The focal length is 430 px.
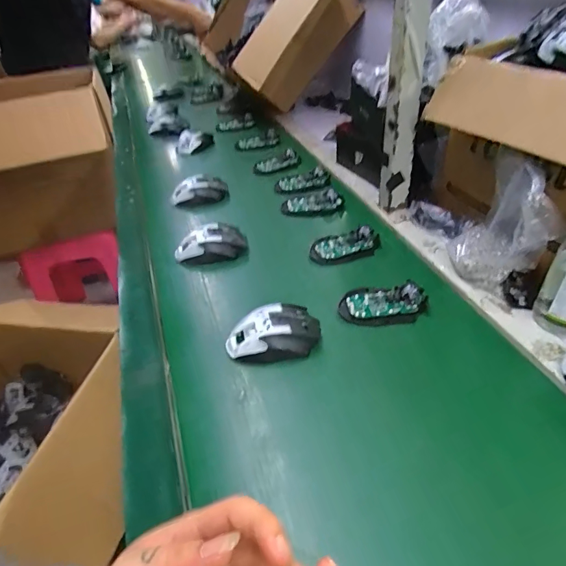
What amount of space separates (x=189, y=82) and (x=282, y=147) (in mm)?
812

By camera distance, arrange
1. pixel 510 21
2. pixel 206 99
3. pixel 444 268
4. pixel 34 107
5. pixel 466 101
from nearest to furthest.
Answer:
pixel 466 101 → pixel 444 268 → pixel 510 21 → pixel 34 107 → pixel 206 99

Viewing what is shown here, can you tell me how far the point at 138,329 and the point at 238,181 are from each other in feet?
1.777

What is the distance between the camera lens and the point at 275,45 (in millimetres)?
1077

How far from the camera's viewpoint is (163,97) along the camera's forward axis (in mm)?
1501

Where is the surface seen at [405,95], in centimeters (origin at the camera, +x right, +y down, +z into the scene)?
(18.7, -28.6, 65.1)

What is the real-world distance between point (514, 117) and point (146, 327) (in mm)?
514

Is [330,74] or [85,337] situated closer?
[85,337]

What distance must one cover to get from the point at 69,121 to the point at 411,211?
916mm

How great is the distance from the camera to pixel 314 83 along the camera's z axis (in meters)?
1.315

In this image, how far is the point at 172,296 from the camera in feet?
2.174

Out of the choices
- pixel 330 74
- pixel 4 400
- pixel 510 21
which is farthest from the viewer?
pixel 330 74

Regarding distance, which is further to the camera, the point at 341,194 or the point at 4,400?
the point at 4,400

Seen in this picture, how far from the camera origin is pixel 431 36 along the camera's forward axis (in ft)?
2.276

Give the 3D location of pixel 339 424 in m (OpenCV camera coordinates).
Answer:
(0.066, 0.163, 0.493)

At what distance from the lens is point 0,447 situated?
86.2 centimetres

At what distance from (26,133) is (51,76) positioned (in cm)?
30.4

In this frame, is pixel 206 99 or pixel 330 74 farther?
pixel 206 99

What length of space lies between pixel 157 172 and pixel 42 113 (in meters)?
0.301

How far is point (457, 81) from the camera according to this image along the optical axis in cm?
58.4

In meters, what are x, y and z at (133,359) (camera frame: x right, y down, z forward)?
(-0.183, 0.093, 0.523)

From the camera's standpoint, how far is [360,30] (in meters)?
1.265

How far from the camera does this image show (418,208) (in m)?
0.729
